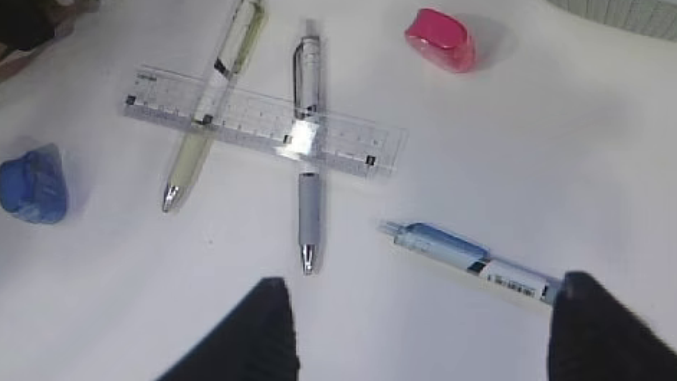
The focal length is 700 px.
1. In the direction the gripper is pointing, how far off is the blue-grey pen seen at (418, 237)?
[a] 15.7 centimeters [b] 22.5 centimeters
[b]
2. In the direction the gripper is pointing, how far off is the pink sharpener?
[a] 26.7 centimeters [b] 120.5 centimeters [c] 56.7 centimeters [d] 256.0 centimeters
[a]
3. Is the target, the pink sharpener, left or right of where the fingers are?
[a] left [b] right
[b]
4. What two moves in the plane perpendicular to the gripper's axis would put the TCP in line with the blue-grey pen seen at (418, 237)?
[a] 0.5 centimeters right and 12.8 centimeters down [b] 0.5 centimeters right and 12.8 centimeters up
[a]
